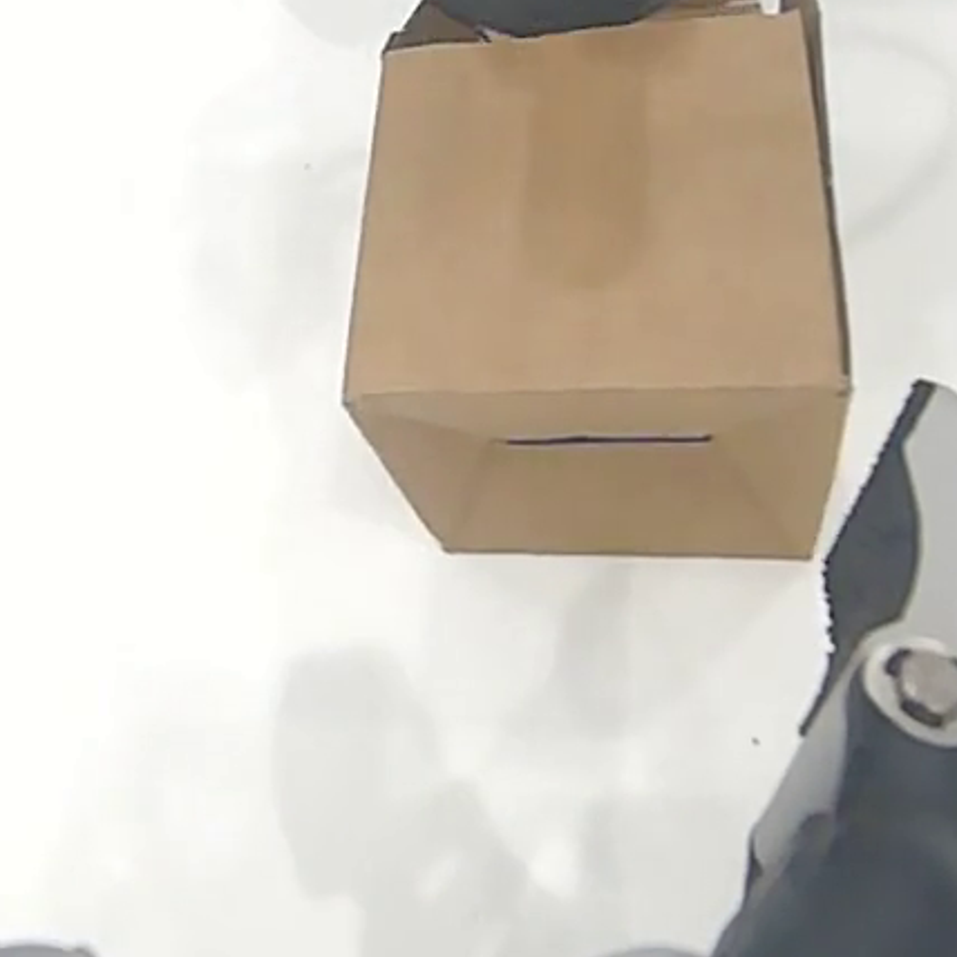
How wide must the gripper open to fit around the box at (604, 285)? 0.080m.
